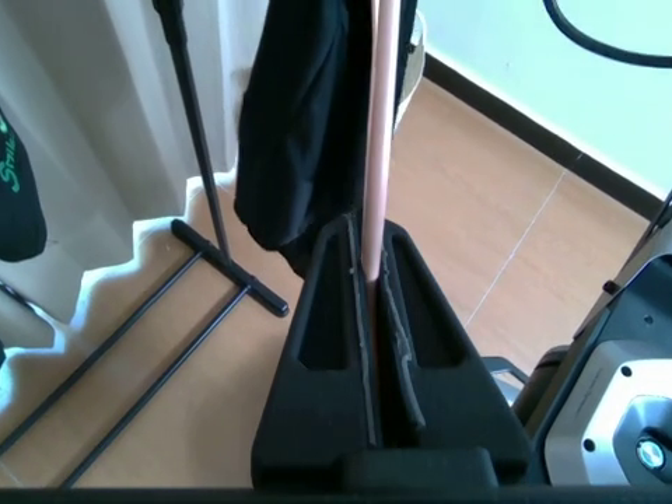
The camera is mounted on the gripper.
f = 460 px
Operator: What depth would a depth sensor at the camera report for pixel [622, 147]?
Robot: 1.36 metres
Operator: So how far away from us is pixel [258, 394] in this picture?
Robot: 1.11 metres
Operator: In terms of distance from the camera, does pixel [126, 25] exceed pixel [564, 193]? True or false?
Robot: False
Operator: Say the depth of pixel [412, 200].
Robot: 1.42 metres
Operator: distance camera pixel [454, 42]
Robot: 1.49 metres
